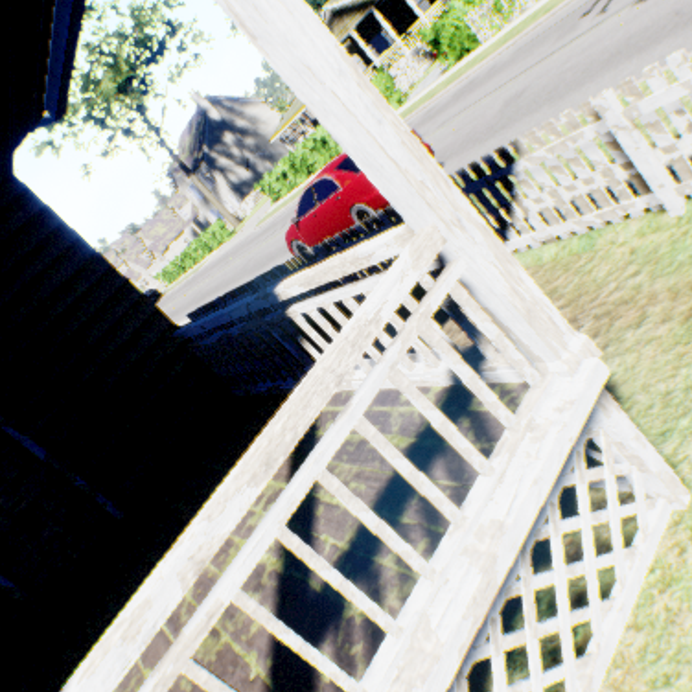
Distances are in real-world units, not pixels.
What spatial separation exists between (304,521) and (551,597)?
1507 mm

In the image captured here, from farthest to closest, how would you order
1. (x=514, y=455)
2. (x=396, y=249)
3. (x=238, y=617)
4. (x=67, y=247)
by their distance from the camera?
(x=67, y=247) → (x=238, y=617) → (x=396, y=249) → (x=514, y=455)

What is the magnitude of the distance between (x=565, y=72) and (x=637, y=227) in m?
7.28

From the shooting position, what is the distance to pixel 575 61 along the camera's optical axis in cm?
1139

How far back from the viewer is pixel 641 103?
4640mm

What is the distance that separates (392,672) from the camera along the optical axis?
2.30 m

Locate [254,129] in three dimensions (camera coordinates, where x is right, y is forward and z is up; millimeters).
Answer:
(-10050, 63639, 23722)

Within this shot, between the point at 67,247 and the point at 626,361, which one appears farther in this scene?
the point at 67,247

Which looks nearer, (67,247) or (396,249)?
(396,249)

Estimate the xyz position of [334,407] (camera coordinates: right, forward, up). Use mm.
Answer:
(-106, 4822, -499)

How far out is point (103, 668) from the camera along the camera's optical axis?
5.87 feet

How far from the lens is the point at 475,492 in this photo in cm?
267

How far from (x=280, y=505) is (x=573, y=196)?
4.73m

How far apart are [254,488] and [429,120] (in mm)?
18651

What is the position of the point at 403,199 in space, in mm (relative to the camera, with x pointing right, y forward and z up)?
(252, 2604, 649)

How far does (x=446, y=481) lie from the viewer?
3.09 metres

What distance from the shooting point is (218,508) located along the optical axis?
2012mm

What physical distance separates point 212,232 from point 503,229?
4530cm

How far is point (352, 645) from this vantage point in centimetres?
270

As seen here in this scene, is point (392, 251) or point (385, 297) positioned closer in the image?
point (385, 297)

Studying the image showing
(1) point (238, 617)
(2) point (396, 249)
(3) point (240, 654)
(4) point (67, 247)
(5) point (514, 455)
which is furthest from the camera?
(4) point (67, 247)

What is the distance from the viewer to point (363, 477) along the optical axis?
3.70 m

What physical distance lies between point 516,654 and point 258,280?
8819mm
